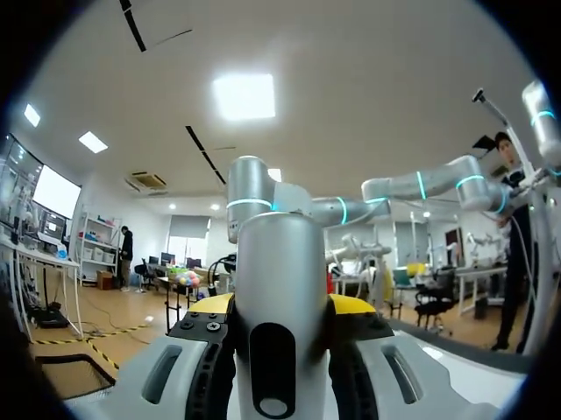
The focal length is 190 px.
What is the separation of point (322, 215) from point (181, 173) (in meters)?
3.489

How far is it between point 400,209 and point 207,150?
4.671 meters

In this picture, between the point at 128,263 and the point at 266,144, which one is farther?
the point at 128,263

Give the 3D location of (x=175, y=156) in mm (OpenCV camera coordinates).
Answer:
(-1814, -1007, 2588)

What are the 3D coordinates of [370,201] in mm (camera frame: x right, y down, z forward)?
(292, -51, 587)

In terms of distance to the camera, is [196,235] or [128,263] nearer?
[128,263]

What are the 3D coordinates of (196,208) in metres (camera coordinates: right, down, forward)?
(-2.428, -0.218, 4.717)

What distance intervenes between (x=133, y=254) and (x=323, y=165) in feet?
17.233

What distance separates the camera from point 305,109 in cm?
186.4

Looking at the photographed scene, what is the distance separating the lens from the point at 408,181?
53.2 centimetres

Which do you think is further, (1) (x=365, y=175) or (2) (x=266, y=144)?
(1) (x=365, y=175)

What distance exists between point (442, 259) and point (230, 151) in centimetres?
552.8

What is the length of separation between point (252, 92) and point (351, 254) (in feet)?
5.922

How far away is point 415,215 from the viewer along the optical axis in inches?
169.25

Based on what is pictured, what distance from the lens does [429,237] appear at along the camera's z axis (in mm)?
4073

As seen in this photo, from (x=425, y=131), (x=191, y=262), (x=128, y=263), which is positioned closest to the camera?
(x=425, y=131)

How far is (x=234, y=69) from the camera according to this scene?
1.315 metres

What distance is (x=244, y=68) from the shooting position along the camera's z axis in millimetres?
1319

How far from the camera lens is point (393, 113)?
1703mm

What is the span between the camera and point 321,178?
340.8 cm

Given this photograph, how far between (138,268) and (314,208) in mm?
4839

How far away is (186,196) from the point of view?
3998 mm

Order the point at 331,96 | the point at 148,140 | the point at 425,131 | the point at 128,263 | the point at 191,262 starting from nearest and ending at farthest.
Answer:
the point at 331,96 → the point at 425,131 → the point at 148,140 → the point at 128,263 → the point at 191,262
